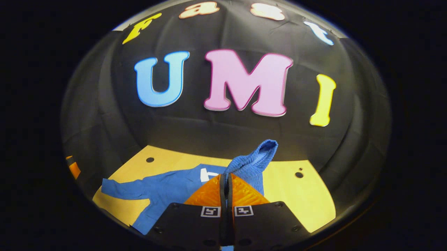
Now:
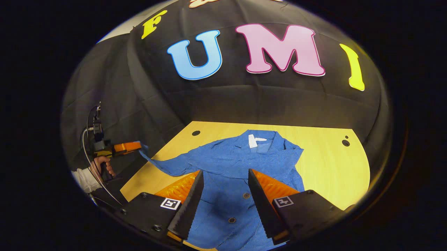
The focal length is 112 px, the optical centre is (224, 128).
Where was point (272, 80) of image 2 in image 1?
[229, 116]
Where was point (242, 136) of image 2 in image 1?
[195, 170]
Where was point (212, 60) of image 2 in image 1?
[172, 88]
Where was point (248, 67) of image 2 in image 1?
[206, 101]
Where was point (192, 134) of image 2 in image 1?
[147, 160]
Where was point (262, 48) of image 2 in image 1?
[225, 82]
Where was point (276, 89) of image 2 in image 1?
[231, 126]
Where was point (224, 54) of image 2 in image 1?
[186, 83]
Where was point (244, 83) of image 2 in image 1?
[200, 117]
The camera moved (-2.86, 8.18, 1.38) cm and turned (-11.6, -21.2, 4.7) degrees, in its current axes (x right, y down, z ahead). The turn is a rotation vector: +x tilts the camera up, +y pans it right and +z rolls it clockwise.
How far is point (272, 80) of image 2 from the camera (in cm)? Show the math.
Same point in image 1: (229, 116)
Lens distortion: too large to triangulate
Depth by eye ≈ 42.5 cm
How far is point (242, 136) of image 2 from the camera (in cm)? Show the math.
Same point in image 1: (195, 170)
Lens distortion: too large to triangulate
Depth by eye ≈ 55.1 cm
